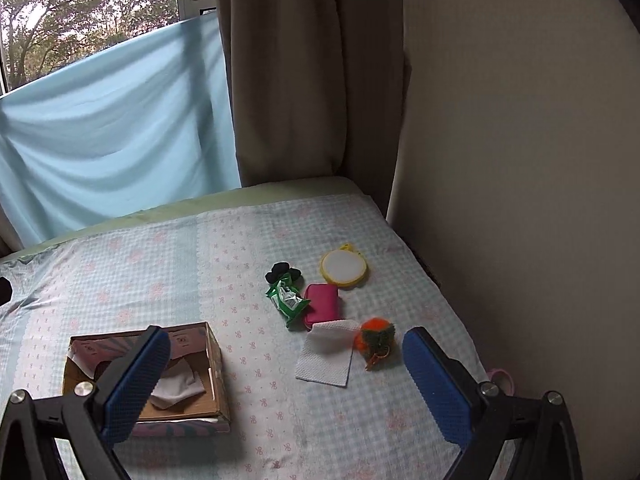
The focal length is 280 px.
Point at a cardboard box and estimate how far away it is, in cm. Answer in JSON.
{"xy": [202, 415], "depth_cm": 34.7}
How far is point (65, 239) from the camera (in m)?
0.799
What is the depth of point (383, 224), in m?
0.747
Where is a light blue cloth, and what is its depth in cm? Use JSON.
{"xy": [130, 129], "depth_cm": 87.3}
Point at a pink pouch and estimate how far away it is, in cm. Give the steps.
Pixel: (322, 309)
Endpoints: (308, 306), (338, 304)
Size in pixels = sqrt((338 - 308)^2 + (306 - 304)^2) = 30 px
True size ≈ 6.1 cm
Depth = focal length * true size / size in pixels = 280 * 6.1 / 30 = 56.9 cm
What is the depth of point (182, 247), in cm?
73.6
